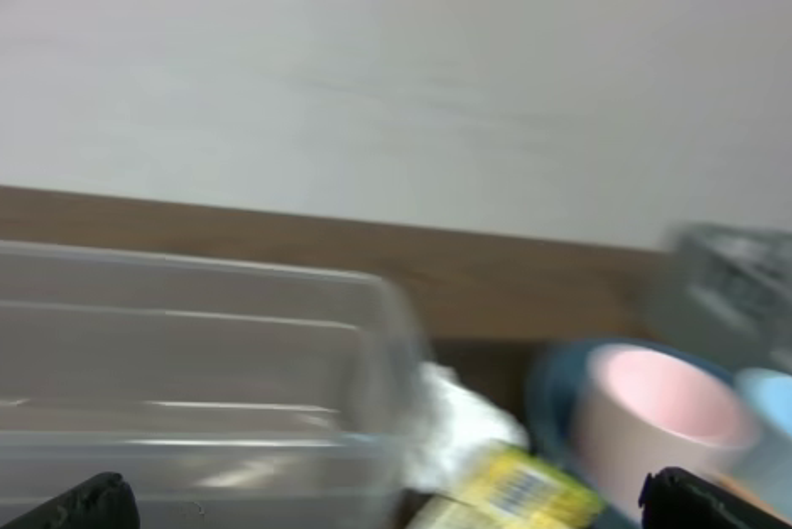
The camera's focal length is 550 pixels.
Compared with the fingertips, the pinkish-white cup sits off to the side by twelve centimetres to the right.
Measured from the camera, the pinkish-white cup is twenty-seven centimetres away.
